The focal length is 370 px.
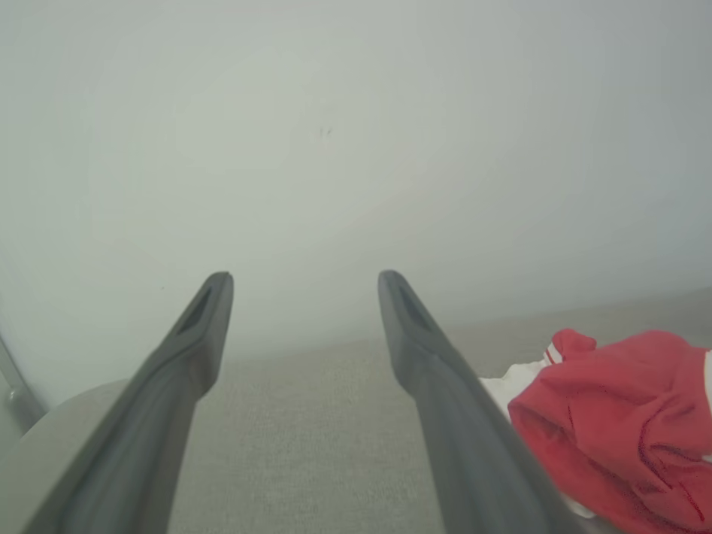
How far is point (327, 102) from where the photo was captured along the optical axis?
0.528m

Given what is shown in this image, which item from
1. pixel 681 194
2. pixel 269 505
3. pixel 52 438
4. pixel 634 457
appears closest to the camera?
pixel 634 457

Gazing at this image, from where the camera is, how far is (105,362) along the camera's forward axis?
642 mm

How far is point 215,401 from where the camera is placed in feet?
1.254

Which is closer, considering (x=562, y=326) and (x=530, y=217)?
(x=562, y=326)

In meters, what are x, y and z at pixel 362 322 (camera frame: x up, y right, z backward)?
(-0.097, 0.009, -0.655)

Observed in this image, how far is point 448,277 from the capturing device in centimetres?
64.1

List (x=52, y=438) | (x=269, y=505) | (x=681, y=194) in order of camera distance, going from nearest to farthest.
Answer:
(x=269, y=505)
(x=52, y=438)
(x=681, y=194)

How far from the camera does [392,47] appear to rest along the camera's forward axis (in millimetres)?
513

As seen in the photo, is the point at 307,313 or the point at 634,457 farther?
the point at 307,313

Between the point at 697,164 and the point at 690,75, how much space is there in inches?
5.49

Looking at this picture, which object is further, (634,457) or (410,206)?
(410,206)

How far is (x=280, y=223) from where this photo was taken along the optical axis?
0.581 metres

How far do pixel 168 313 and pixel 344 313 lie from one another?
12.17 inches

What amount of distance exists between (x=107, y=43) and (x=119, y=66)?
0.109 ft

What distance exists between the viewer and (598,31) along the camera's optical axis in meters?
0.532

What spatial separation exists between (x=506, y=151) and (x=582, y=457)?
457 millimetres

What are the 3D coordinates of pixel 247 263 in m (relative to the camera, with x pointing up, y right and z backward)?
(0.006, -0.182, -0.600)

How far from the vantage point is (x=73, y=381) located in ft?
2.136

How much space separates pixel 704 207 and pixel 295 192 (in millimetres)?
680

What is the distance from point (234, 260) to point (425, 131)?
364mm

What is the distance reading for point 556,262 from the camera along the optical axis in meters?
0.649

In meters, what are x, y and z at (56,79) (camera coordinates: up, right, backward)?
(0.275, -0.436, -0.474)
